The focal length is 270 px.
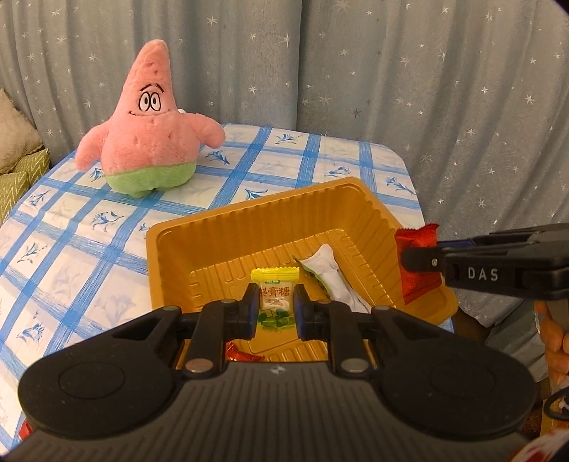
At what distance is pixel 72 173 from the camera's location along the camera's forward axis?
0.46 meters

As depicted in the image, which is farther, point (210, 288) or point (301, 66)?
point (301, 66)

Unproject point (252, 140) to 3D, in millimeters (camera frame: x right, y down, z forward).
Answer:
(-55, -184, 560)

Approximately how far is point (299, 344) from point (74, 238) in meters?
0.37

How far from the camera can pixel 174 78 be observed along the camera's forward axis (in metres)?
0.61

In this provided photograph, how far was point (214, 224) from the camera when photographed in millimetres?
290

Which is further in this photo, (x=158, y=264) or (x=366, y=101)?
(x=366, y=101)

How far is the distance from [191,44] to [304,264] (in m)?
0.65

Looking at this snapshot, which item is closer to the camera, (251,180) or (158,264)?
(158,264)

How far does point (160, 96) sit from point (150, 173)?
122 millimetres

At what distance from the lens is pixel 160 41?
0.965 ft

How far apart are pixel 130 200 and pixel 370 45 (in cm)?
59.7

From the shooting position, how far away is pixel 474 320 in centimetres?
101.6

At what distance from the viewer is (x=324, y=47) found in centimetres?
51.7

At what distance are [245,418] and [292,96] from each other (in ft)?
2.01

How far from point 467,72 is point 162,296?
77.0 cm

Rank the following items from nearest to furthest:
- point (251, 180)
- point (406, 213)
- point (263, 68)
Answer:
point (406, 213), point (251, 180), point (263, 68)

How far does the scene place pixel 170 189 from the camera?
423mm

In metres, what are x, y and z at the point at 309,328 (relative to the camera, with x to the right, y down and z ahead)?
(0.012, 0.040, 0.097)

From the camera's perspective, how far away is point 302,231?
34.4 cm

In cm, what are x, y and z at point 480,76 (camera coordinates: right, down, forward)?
(51.1, -37.2, 43.9)

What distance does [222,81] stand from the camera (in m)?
0.63

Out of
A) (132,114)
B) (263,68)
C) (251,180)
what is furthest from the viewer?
(263,68)
